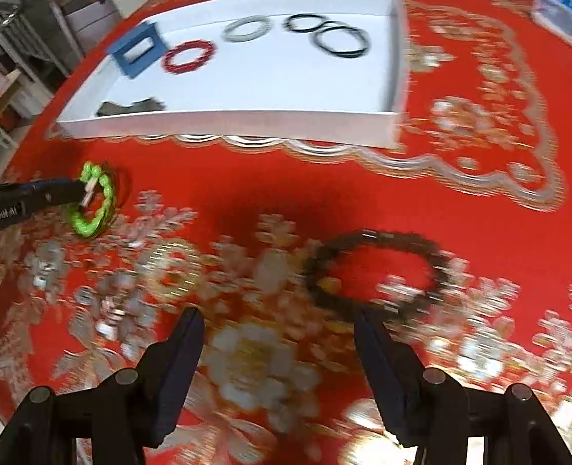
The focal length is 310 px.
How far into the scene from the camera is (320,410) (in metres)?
0.141

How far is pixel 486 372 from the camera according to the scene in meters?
0.129

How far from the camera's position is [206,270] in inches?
7.37

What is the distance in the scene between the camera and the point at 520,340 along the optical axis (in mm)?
131

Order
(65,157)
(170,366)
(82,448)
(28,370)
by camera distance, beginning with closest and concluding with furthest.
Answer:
(170,366) < (82,448) < (28,370) < (65,157)

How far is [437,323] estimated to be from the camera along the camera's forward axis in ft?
0.483

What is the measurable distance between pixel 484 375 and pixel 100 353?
0.235 metres

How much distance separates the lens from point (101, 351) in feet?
0.579

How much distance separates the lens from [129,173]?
0.241m

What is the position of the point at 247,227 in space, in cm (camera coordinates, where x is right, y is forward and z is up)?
(-2.4, 19.5, 0.3)

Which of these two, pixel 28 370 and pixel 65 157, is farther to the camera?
pixel 65 157

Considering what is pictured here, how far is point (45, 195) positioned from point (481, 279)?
0.287m

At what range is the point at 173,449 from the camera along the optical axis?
142 millimetres

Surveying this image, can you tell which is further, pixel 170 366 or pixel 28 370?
pixel 28 370

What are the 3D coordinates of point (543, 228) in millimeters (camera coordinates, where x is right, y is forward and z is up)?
(166, 153, 3)

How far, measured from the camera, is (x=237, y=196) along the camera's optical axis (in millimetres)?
207

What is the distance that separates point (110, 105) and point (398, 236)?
29.6 cm

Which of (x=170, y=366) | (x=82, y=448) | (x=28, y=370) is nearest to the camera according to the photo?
(x=170, y=366)

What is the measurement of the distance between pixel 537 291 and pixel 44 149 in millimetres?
512

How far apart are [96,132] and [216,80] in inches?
5.28

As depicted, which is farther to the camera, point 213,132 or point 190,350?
point 213,132

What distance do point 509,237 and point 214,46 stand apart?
0.327 m

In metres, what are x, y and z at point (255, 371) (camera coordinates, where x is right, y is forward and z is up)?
(-0.016, 0.156, -0.074)
